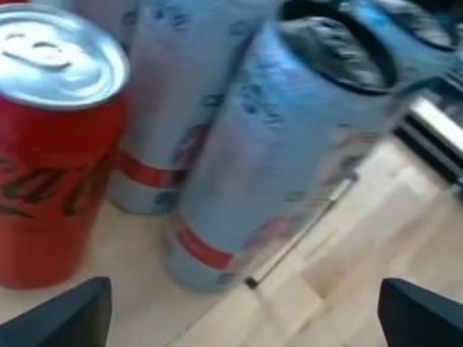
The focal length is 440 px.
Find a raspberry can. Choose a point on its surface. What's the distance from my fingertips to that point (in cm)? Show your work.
Where the fingertips would meet: pixel (251, 300), depth ~ 11.0 cm
Raspberry can: pixel (299, 123), depth ~ 16.1 cm
Ahead = object depth - fingertip depth = 16.1 - 11.0 = 5.1 cm
Right of the fingertips ~ 2.2 cm
Down from the fingertips ~ -5.5 cm
Straight-line distance = sqrt(ahead**2 + right**2 + down**2) = sqrt(5.1**2 + 2.2**2 + (-5.5)**2) = 7.8 cm
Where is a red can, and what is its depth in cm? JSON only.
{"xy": [38, 74], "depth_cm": 14.6}
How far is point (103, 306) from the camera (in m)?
0.10
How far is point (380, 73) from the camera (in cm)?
16.7
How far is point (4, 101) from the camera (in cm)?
13.9
